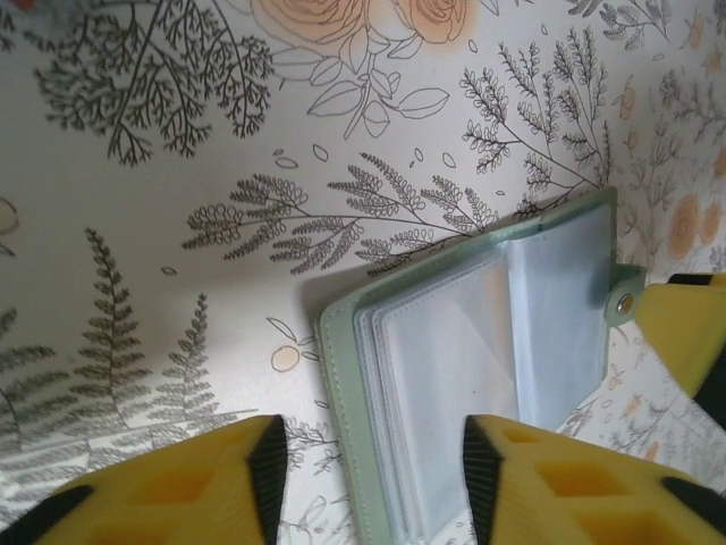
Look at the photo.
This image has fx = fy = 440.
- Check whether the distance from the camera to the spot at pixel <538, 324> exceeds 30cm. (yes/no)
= No
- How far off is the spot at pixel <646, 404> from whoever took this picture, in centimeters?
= 28.5
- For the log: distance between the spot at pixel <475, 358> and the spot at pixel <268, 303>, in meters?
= 0.078
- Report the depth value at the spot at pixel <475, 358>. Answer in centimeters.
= 15.6
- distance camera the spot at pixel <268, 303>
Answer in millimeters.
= 120
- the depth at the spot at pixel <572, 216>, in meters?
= 0.186
